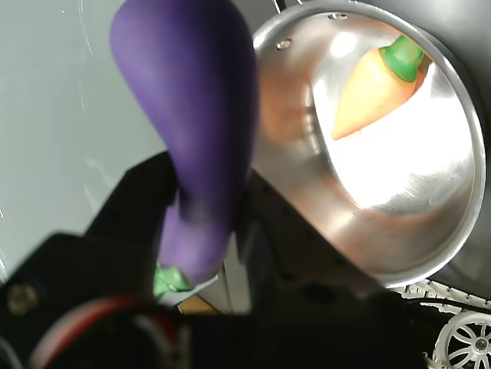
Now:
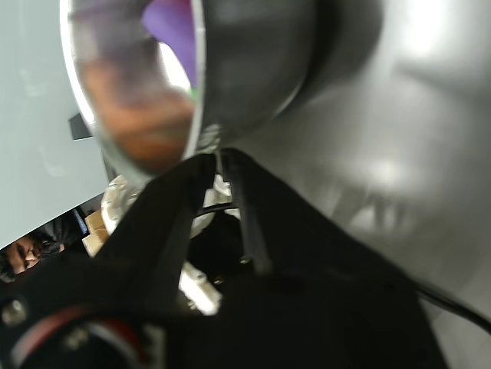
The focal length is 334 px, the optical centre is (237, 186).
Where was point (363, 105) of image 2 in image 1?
out of view
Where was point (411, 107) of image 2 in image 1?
out of view
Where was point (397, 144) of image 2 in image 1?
out of view
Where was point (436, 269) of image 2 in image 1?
out of view
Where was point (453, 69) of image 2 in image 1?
out of view
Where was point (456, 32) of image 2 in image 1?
out of view
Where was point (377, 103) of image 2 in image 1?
out of view
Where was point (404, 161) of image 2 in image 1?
out of view
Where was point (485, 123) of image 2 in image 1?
out of view
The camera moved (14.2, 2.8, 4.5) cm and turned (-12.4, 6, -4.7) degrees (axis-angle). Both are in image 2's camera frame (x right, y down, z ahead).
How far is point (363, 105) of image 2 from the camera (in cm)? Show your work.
In image 1: out of view, so can't triangulate
Estimated depth ≈ 17.6 cm
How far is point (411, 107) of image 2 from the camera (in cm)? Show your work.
In image 1: out of view, so can't triangulate
Estimated depth ≈ 15.3 cm
